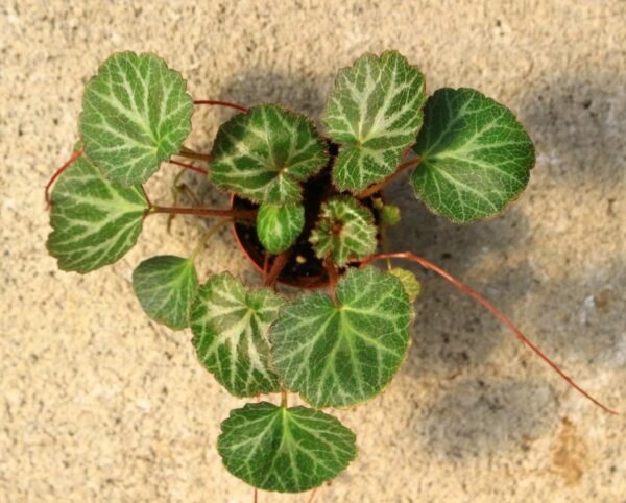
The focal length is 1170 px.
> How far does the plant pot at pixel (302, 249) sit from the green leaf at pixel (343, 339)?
9.1 centimeters
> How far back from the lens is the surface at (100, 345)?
60.9 centimeters
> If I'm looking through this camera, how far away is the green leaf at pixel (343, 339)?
49.4 centimeters
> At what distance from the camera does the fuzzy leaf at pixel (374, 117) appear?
49.8 centimeters
